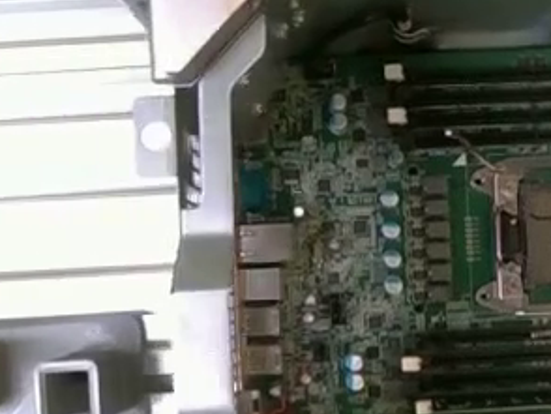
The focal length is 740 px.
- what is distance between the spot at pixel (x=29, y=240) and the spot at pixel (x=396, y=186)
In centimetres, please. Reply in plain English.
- My estimate is 18.9 centimeters.
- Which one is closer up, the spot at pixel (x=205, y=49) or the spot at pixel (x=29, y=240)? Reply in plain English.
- The spot at pixel (x=205, y=49), it seems.
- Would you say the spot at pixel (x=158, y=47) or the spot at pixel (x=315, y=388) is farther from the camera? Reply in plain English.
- The spot at pixel (x=315, y=388) is deeper.
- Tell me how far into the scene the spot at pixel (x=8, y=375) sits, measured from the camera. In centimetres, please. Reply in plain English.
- The depth is 38.0 centimeters.
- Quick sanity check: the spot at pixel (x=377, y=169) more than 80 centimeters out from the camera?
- no
